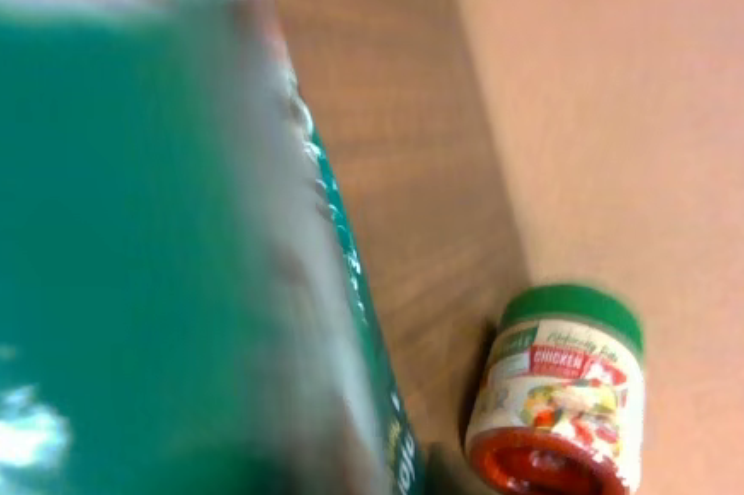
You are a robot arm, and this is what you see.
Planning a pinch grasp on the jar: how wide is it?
6.2 cm.
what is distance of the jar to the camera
20.7 cm.
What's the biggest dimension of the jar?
9.1 cm.
